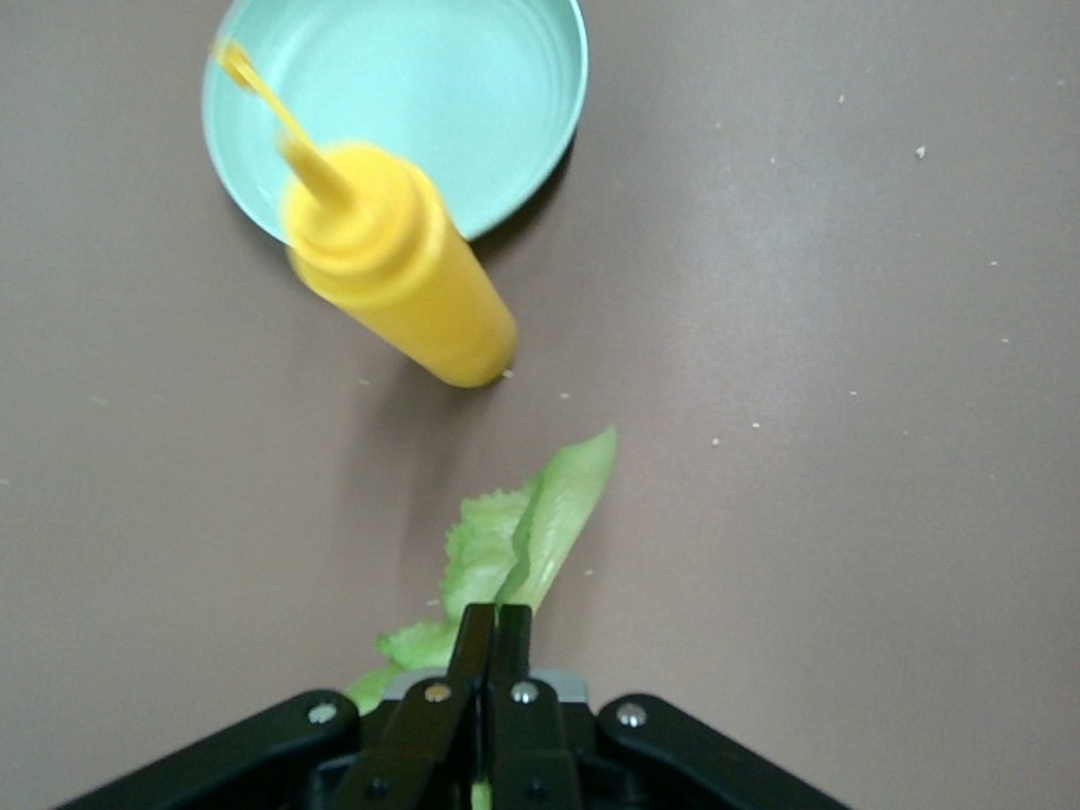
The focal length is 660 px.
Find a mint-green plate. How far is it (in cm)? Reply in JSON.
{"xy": [439, 102], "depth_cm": 33.7}
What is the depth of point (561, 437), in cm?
30.4
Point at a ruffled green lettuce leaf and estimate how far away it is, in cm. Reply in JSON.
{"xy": [540, 532], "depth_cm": 17.4}
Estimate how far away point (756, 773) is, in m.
0.095
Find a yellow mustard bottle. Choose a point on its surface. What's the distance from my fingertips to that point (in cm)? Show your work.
Where the fingertips would meet: pixel (499, 645), depth ~ 16.4 cm
Yellow mustard bottle: pixel (399, 272), depth ~ 18.8 cm
Forward = object depth - fingertip depth = 18.8 - 16.4 = 2.4 cm
Right of the fingertips ~ -3.1 cm
Down from the fingertips ~ -9.9 cm
Total distance = sqrt(forward**2 + right**2 + down**2) = sqrt(2.4**2 + (-3.1)**2 + (-9.9)**2) = 10.6 cm
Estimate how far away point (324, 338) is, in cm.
32.6
